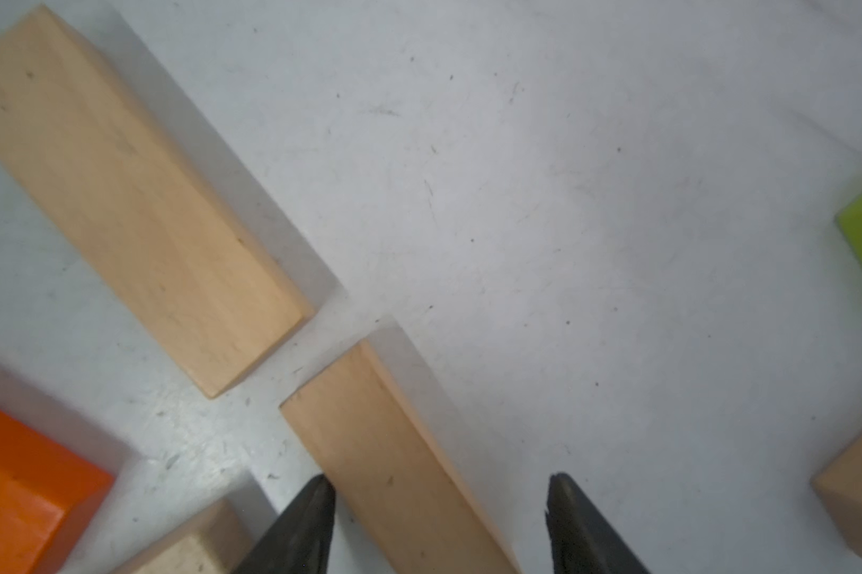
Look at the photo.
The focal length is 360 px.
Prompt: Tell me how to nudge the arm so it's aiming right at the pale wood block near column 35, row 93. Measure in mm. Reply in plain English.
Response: That's 93 mm left and 89 mm up.

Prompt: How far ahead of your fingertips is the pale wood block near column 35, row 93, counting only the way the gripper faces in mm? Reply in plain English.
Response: Close to 27 mm.

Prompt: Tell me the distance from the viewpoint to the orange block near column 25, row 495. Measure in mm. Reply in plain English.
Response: Maybe 79 mm.

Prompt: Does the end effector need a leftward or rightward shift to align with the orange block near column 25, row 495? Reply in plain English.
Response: Hmm, left.

